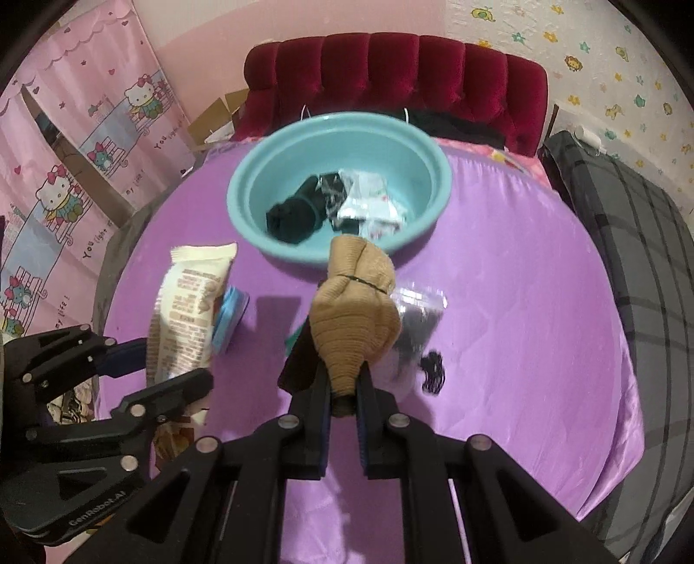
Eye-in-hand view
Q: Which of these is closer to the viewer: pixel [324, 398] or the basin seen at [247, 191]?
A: Pixel [324, 398] sits closer.
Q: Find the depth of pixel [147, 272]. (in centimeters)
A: Somewhere near 37.4 cm.
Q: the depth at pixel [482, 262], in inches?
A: That's 12.3 in.
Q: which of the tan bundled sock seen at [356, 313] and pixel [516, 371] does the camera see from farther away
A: Looks like pixel [516, 371].
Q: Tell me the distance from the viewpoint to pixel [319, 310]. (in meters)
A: Around 0.124 m.
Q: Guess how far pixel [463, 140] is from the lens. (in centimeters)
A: 70.5 cm.
